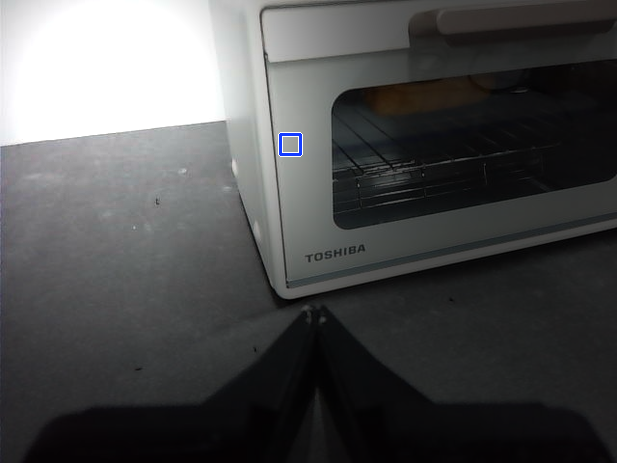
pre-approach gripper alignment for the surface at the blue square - left: 1.5 cm; up: 3.2 cm
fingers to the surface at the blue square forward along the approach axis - 13.5 cm
